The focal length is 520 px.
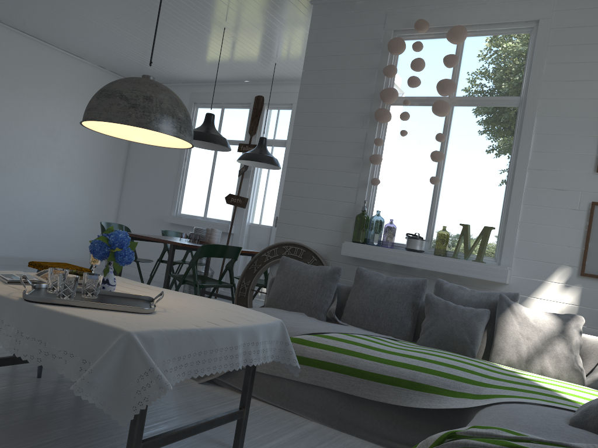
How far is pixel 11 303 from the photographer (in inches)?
90.2

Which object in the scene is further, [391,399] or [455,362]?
[455,362]

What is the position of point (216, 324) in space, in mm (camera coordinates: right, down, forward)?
(-396, 435, 2480)

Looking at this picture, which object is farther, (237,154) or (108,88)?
(237,154)

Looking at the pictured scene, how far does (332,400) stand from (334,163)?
2549 millimetres

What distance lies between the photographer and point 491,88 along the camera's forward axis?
179 inches

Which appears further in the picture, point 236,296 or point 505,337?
point 236,296

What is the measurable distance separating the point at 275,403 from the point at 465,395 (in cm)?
128

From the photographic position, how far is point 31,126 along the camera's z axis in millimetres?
8434

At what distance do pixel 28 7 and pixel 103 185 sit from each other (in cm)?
352

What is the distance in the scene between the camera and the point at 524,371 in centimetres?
347

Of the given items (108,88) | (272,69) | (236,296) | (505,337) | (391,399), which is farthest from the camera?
(272,69)

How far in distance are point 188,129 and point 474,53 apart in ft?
10.0

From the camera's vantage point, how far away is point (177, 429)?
2348mm

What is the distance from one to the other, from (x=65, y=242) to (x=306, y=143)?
587cm

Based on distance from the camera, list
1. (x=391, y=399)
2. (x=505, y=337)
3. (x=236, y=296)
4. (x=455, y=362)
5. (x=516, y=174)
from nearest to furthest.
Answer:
(x=391, y=399)
(x=455, y=362)
(x=505, y=337)
(x=516, y=174)
(x=236, y=296)

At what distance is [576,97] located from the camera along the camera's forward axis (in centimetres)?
414

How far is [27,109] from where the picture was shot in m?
8.33

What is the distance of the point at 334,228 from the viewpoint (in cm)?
511

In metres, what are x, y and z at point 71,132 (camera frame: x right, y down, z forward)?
(-3.98, -1.76, 9.06)

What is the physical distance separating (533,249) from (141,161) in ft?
25.3

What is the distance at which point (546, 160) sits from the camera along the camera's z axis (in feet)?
13.8

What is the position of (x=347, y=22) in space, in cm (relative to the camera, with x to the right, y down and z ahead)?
(49, -214, 525)
